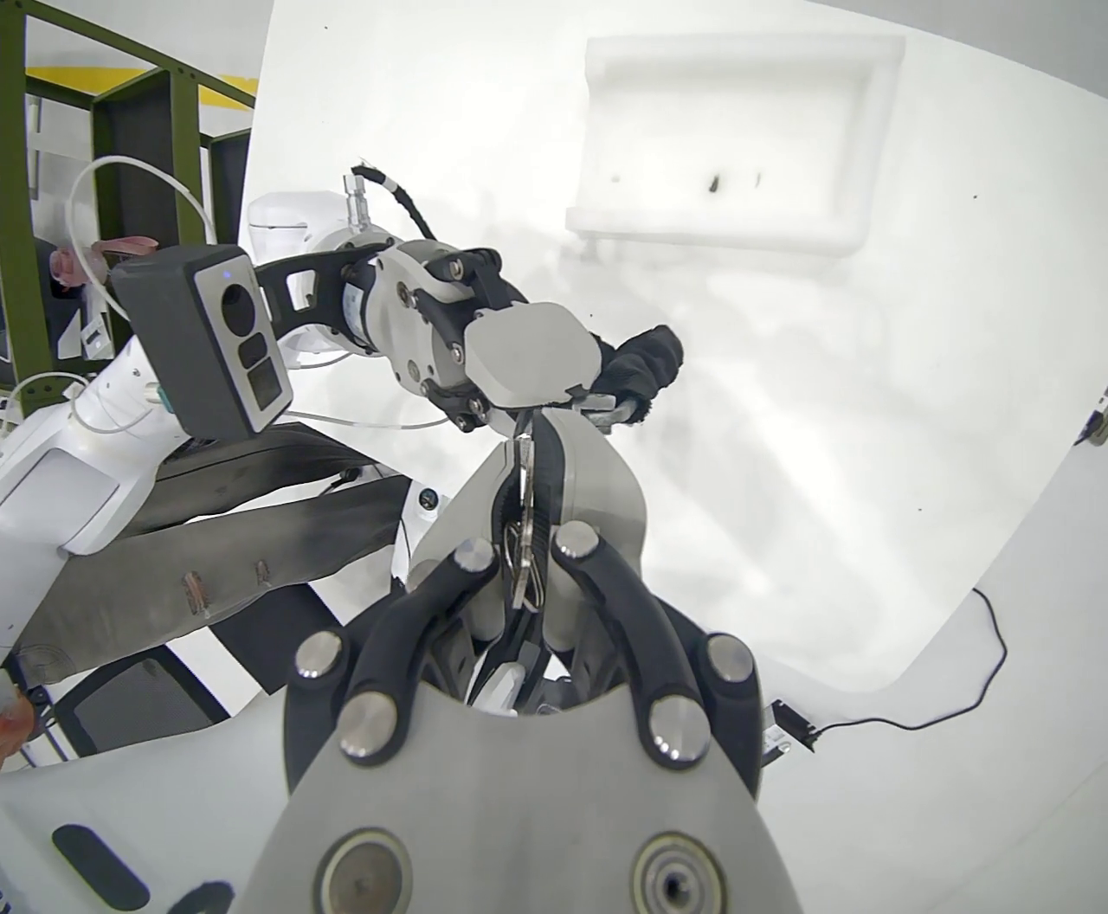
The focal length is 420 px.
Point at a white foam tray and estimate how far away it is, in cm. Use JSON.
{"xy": [735, 146], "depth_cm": 35.3}
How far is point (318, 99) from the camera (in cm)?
49.8
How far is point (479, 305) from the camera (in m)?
0.176
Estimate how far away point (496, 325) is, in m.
0.162
